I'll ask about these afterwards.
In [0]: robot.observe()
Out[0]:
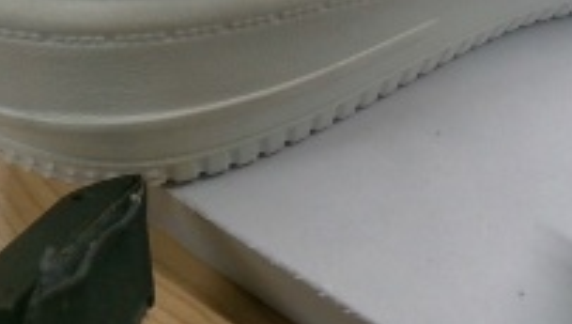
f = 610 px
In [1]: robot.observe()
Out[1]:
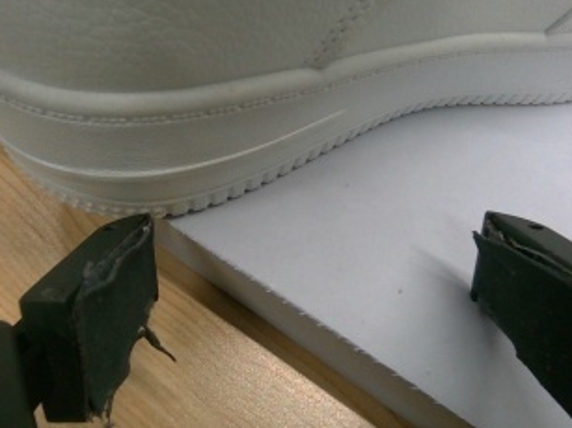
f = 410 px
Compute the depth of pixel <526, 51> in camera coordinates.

approx. 12.2 centimetres

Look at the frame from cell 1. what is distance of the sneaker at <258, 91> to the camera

approx. 8.6 centimetres

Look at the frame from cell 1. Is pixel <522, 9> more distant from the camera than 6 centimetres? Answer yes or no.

yes

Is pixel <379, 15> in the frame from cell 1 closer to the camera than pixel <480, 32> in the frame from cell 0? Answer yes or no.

yes

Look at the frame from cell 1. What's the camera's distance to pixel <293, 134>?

approx. 10.3 centimetres

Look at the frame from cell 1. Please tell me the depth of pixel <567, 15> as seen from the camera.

approx. 11.9 centimetres

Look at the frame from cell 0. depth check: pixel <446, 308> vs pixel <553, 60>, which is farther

pixel <553, 60>

